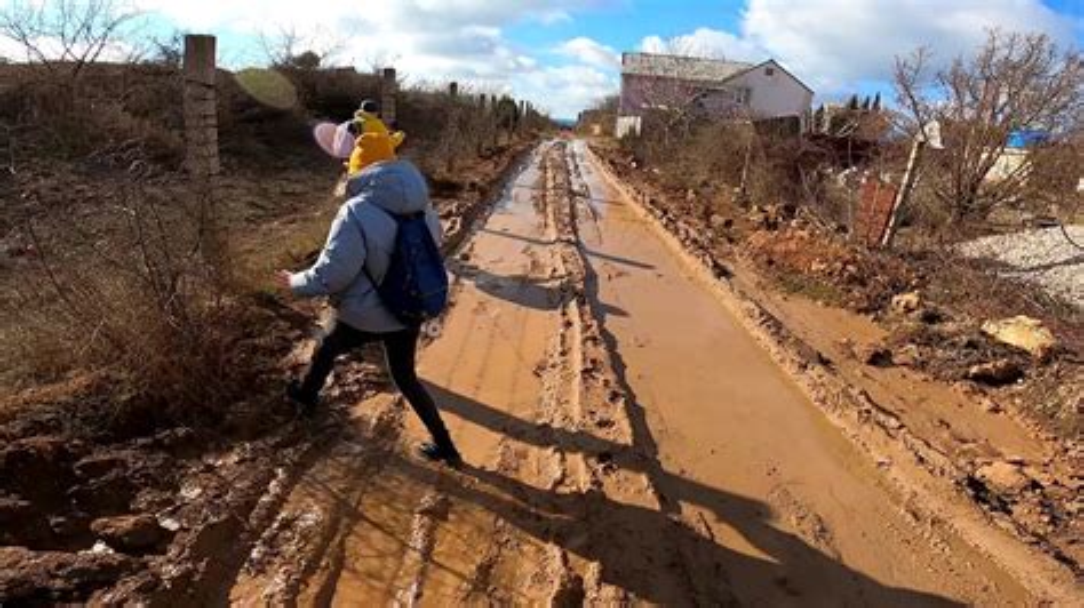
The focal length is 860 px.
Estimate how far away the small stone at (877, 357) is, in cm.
775.0
